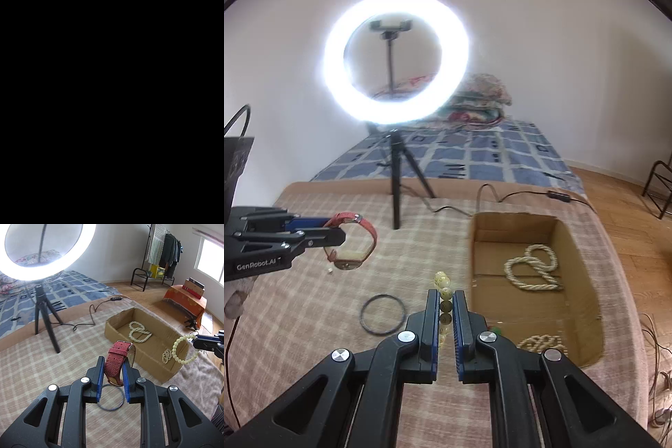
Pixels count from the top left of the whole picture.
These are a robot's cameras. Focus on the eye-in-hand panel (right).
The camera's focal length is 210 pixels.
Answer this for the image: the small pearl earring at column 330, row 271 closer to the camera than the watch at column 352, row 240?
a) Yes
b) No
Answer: a) Yes
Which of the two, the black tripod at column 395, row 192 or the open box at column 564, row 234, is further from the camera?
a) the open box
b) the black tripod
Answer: b) the black tripod
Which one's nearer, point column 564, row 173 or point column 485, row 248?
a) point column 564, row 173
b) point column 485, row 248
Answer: b) point column 485, row 248
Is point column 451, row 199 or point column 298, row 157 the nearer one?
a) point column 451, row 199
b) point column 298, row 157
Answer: a) point column 451, row 199
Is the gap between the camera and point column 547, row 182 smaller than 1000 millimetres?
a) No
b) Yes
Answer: b) Yes
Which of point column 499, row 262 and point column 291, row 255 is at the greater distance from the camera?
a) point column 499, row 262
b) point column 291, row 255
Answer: a) point column 499, row 262
